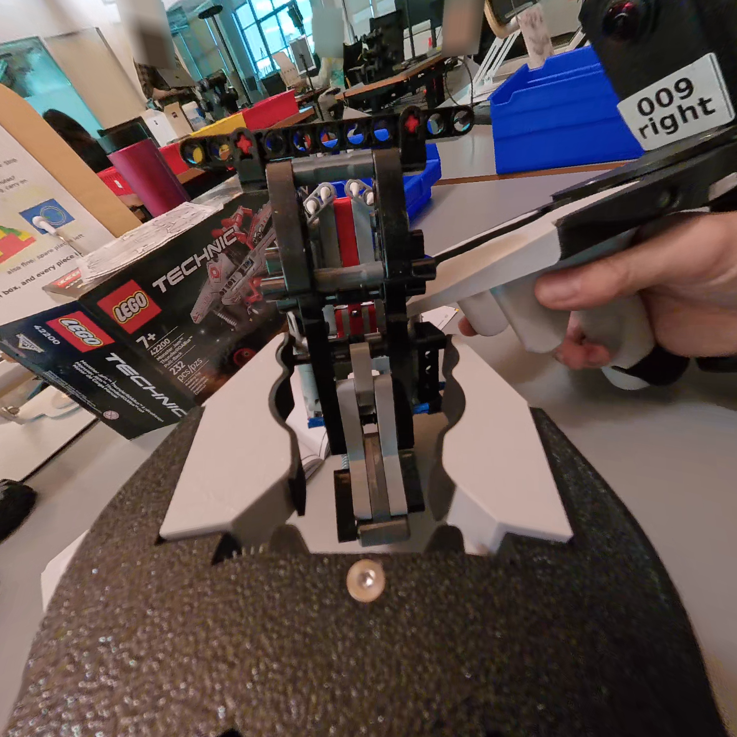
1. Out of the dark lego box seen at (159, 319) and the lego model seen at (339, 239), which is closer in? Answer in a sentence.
Checking the dark lego box seen at (159, 319) against the lego model seen at (339, 239), the one with less depth is the lego model.
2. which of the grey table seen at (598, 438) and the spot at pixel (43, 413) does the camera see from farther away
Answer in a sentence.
When the grey table seen at (598, 438) and the spot at pixel (43, 413) are compared by camera distance, the farther is the spot at pixel (43, 413).
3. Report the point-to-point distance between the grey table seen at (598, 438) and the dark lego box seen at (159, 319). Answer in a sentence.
The grey table seen at (598, 438) and the dark lego box seen at (159, 319) are 328 millimeters apart.
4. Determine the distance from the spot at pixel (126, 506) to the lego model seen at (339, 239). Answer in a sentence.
The spot at pixel (126, 506) and the lego model seen at (339, 239) sit about 102 millimeters from each other.
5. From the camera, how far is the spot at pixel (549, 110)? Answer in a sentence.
The depth of the spot at pixel (549, 110) is 408 millimeters.
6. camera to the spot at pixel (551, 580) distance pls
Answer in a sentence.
Along the camera's viewing axis, the spot at pixel (551, 580) is 54 millimeters out.
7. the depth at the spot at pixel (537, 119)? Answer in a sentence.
The estimated depth of the spot at pixel (537, 119) from the camera is 421 millimeters.
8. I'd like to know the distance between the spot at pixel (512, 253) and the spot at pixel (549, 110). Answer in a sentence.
The segment joining the spot at pixel (512, 253) and the spot at pixel (549, 110) has a length of 452 millimeters.
